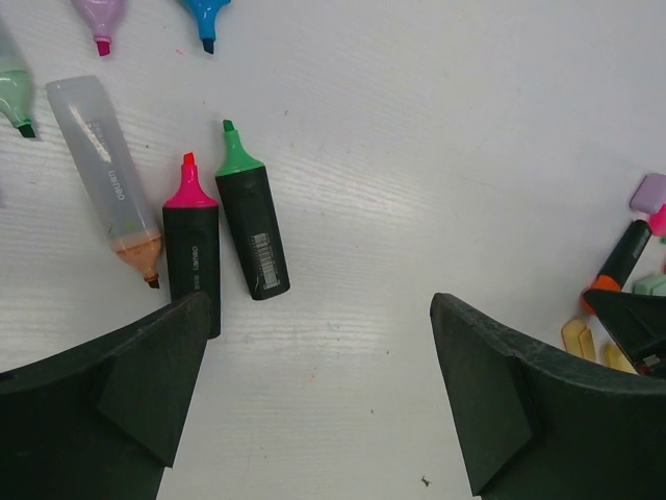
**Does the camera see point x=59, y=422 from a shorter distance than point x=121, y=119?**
Yes

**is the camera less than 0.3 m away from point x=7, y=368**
Yes

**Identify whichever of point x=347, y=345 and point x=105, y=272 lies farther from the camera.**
Point x=347, y=345

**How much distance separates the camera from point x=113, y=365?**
0.087 m

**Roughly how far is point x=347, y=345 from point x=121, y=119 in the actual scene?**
0.186 m

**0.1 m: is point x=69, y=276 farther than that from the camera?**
Yes

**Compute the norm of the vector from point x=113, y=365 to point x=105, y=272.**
0.137 m

